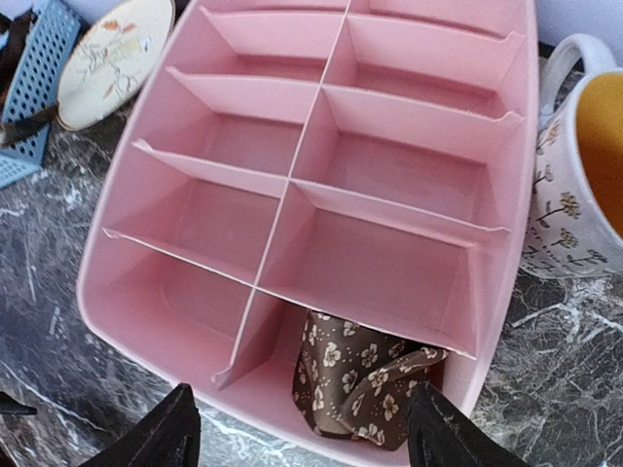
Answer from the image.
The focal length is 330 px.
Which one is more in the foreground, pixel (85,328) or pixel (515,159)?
Pixel (515,159).
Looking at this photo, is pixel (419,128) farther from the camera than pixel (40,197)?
No.
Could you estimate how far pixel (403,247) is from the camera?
Around 21.3 cm.
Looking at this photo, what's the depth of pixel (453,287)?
Around 19.8 cm.
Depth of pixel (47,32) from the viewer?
Around 32.6 cm.
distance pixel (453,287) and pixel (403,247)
Around 4.2 cm.
